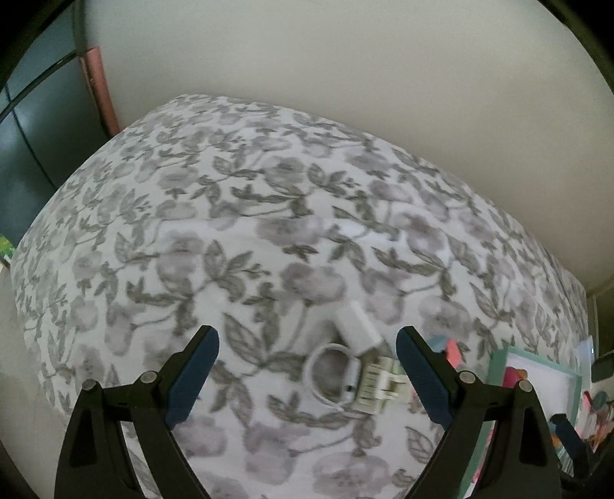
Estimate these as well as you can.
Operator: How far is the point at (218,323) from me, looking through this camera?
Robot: 0.216 metres
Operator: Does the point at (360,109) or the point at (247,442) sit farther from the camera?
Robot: the point at (360,109)
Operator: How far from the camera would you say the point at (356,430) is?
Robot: 0.175 metres
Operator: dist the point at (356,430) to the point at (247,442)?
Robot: 0.100 metres
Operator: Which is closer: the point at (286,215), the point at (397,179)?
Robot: the point at (286,215)
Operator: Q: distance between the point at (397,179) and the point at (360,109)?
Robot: 0.186 metres
